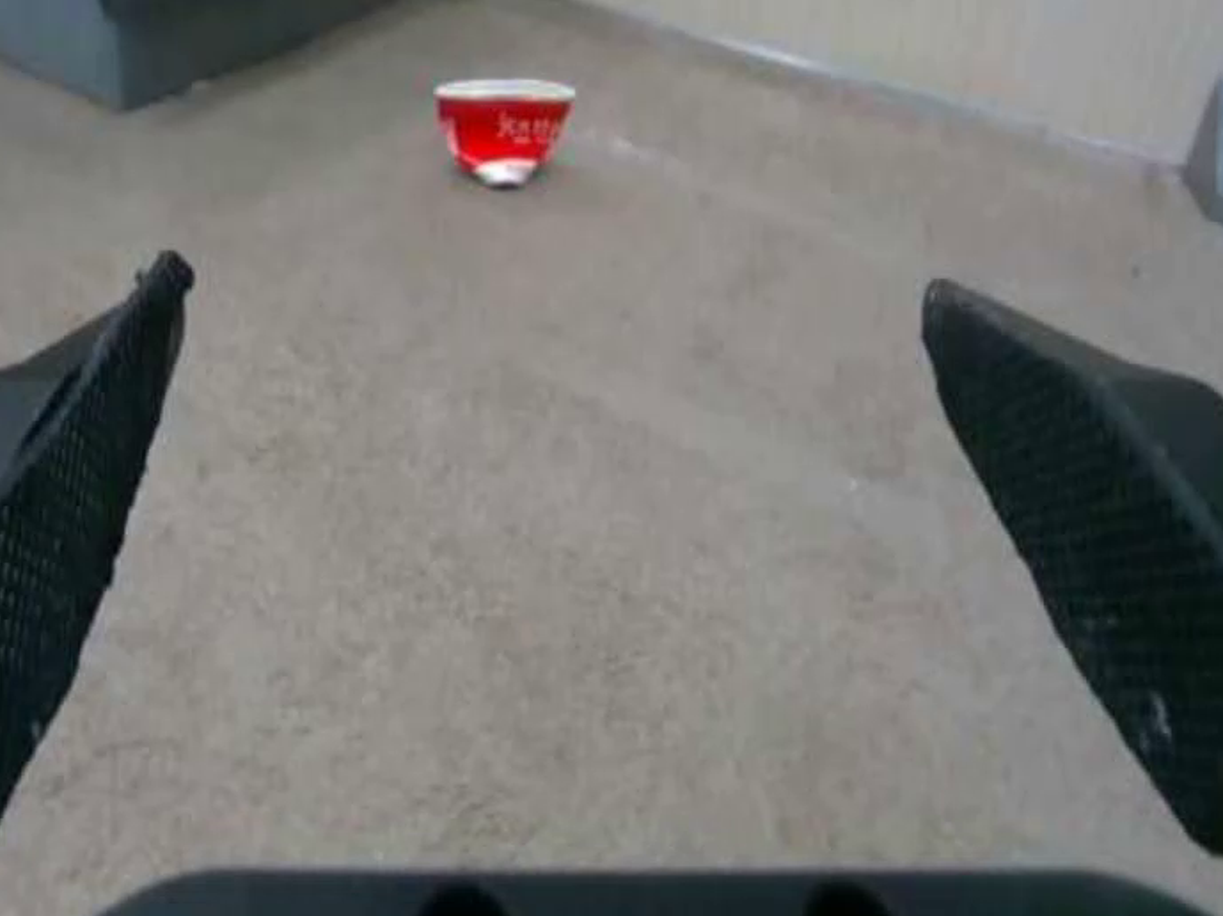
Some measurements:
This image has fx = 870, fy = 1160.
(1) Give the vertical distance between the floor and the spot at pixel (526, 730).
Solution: About 0mm.
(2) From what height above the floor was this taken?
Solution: About 401mm.
